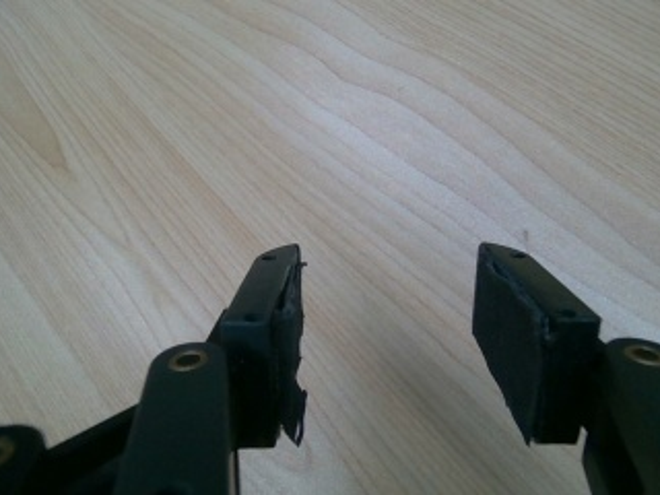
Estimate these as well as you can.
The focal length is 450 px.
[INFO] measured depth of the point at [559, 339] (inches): 3
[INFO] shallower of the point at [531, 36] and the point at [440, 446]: point at [440, 446]
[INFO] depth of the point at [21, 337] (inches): 7
